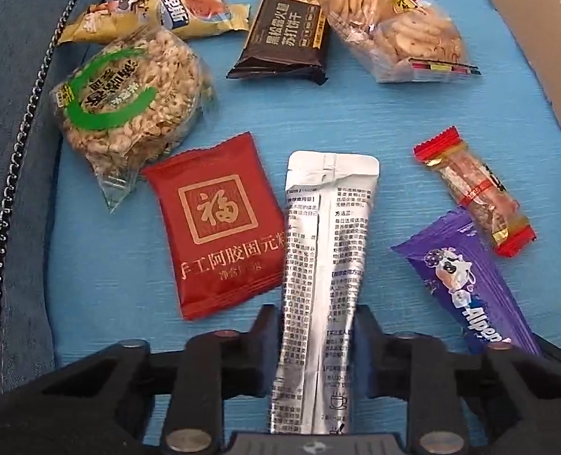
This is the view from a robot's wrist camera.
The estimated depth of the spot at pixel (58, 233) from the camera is 20 centimeters.
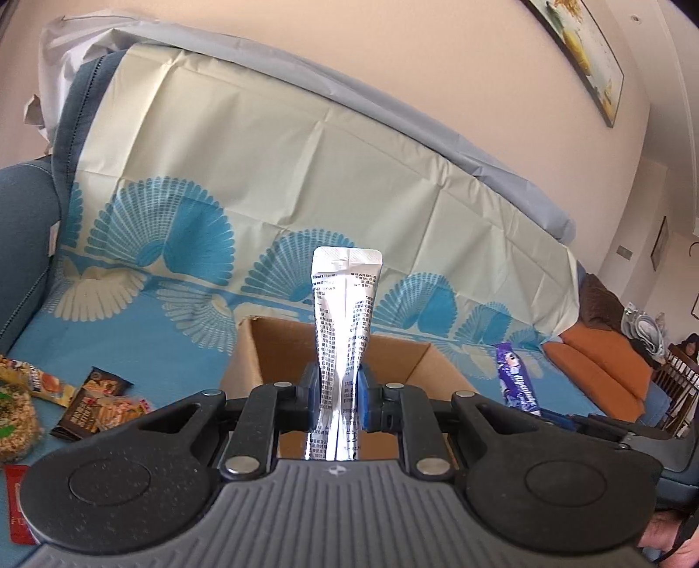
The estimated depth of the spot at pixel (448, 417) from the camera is 9 centimeters.
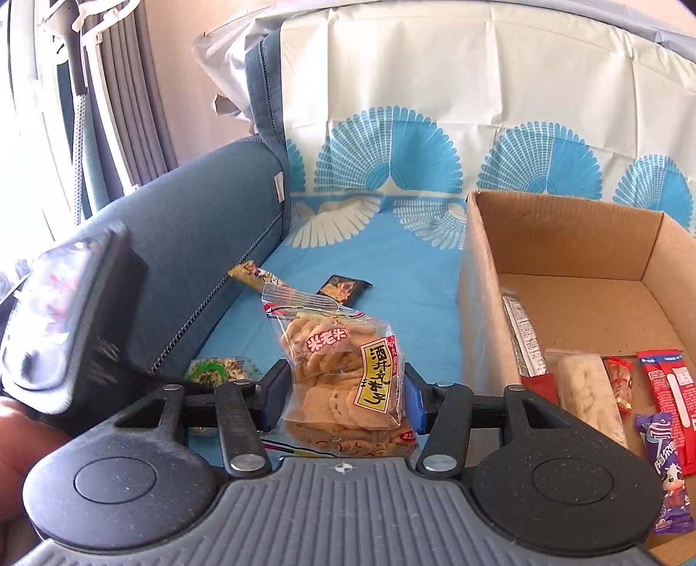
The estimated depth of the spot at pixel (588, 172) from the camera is 45 centimeters.
